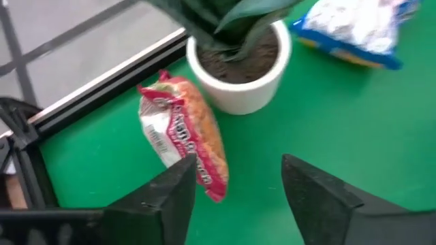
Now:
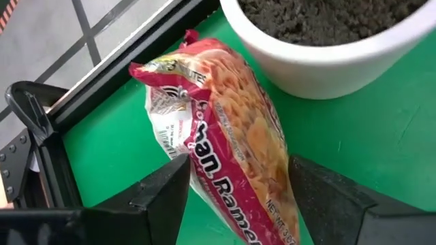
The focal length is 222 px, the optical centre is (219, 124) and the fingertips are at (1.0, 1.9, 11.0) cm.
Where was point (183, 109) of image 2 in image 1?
[164, 112]
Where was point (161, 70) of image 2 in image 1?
[158, 89]
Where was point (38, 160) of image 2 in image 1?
[15, 163]
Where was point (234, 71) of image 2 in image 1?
[195, 93]
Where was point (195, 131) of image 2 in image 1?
[174, 120]
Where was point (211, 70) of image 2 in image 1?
[185, 90]
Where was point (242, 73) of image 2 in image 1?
[198, 94]
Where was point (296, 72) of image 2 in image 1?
[226, 95]
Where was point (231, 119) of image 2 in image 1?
[195, 114]
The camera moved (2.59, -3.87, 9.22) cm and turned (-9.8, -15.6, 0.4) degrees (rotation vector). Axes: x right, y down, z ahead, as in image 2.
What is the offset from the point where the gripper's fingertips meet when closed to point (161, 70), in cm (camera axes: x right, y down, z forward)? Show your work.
In image 1: (158, 89)
Lens distortion: small
Corrected for the turn = (158, 89) rotated by (9.8, 15.6, -0.4) degrees = (218, 51)
Parallax in x = 218 − 161 = 57 px
Pixels from centre = 218 − 219 = -1 px
Depth = (focal length × move right − pixels from centre × move ahead) ÷ parallax = (222 × 2.59 − (-1) × 9.22) ÷ 57 = (574.98 − (-9.22)) ÷ 57 = 584.2 ÷ 57 = 10.2 cm
Right of the camera = (x − centre x) × depth ÷ focal length = (161 − 219) × 10.2 ÷ 222 = -2.7 cm
Down from the camera = (y − centre y) × depth ÷ focal length = (70 − 124) × 10.2 ÷ 222 = -2.5 cm
Offset = (right, down, depth) − fingertips = (-2.7, -2.5, 10.2) − (1.0, 1.9, 11.0) = (-3.7, -4.4, -0.8) cm
Would closing now pinch that exact spot? no
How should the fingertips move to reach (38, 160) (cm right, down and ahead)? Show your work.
In image 1: (15, 163)
Lens distortion: small
Corrected for the turn = (15, 163) rotated by (9.8, 15.6, -0.4) degrees = (108, 122)
Parallax in x = 108 − 38 = 70 px
Pixels from centre = 108 − 219 = -111 px
Depth = (focal length × move right − pixels from centre × move ahead) ÷ parallax = (222 × 2.59 − (-111) × 9.22) ÷ 70 = (574.98 − (-1023.42)) ÷ 70 = 1598.4 ÷ 70 = 22.8 cm
Right of the camera ≈ -18.9 cm
Down from the camera ≈ 3.7 cm
Offset = (right, down, depth) − fingertips = (-18.9, 3.7, 22.8) − (1.0, 1.9, 11.0) = (-19.9, 1.8, 11.8) cm
Would closing now pinch that exact spot? no
